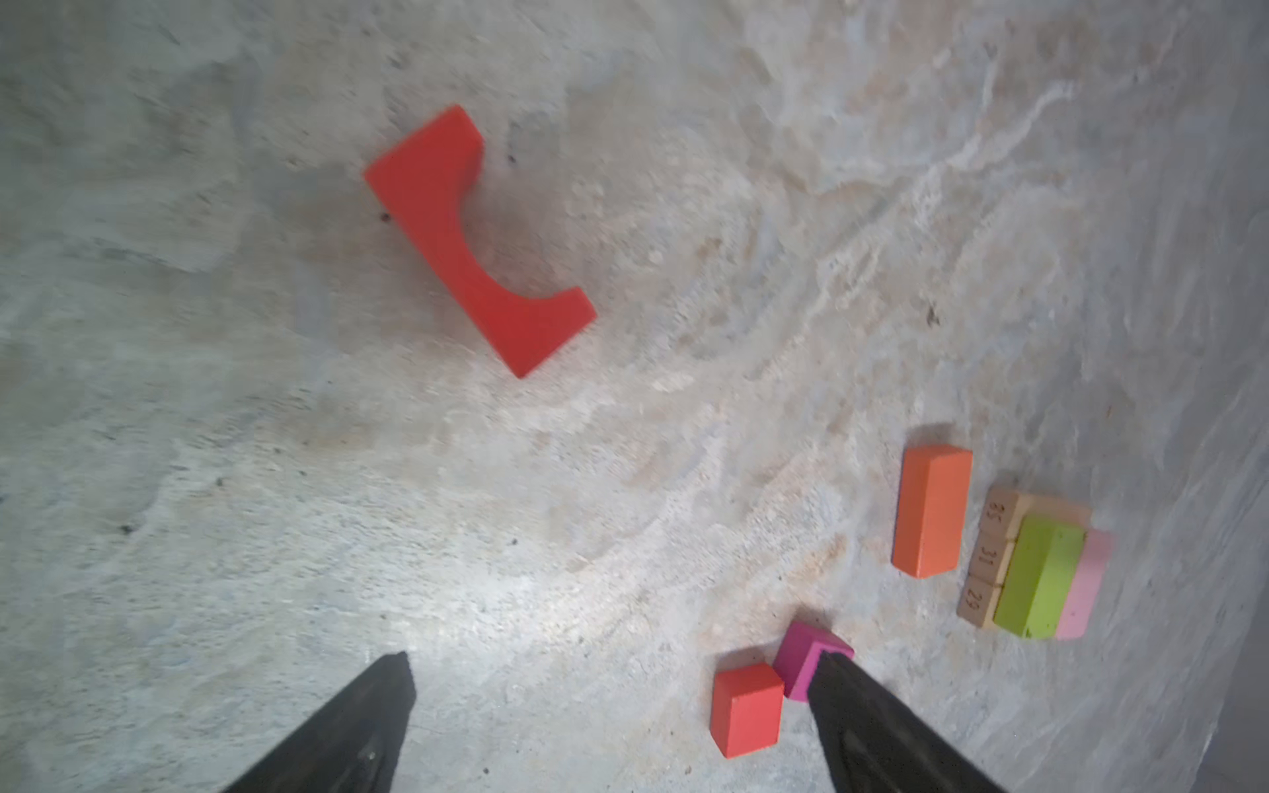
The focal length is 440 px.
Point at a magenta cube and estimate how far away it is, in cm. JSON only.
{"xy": [804, 642], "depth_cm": 21.1}
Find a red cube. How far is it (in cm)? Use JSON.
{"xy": [747, 689], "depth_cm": 20.1}
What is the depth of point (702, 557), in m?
0.20
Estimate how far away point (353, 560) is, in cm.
14.8
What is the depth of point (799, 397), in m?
0.20
